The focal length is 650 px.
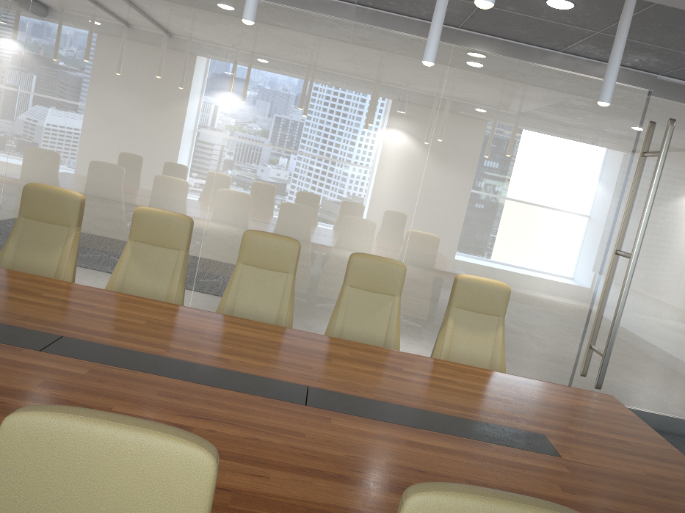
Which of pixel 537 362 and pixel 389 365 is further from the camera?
pixel 537 362

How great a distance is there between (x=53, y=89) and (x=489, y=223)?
443 centimetres

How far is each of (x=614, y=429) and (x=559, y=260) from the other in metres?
3.15

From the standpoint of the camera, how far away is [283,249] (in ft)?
15.5

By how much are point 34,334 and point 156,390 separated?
790 millimetres

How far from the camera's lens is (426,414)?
3.21 metres

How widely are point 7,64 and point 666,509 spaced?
642 cm

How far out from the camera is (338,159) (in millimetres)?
6386

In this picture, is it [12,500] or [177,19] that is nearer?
[12,500]

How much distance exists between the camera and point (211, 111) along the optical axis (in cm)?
630

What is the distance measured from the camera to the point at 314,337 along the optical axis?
414cm

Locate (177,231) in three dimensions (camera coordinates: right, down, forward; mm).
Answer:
(-1187, -180, 4681)

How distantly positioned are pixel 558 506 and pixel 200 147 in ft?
18.2

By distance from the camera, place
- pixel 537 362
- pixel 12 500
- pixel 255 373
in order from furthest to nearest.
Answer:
1. pixel 537 362
2. pixel 255 373
3. pixel 12 500

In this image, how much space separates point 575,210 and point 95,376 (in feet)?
16.7

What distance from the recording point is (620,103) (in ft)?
20.8

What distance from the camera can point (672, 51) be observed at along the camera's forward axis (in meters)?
5.38

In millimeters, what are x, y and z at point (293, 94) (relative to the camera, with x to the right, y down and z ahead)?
(-476, -1571, 6289)

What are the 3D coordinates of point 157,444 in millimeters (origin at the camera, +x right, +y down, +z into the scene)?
(-362, 368, 1279)

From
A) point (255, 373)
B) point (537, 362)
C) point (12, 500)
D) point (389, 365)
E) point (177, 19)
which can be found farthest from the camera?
point (537, 362)

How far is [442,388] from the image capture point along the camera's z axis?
3.67 metres

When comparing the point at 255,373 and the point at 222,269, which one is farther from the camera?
the point at 222,269

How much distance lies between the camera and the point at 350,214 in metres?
6.46
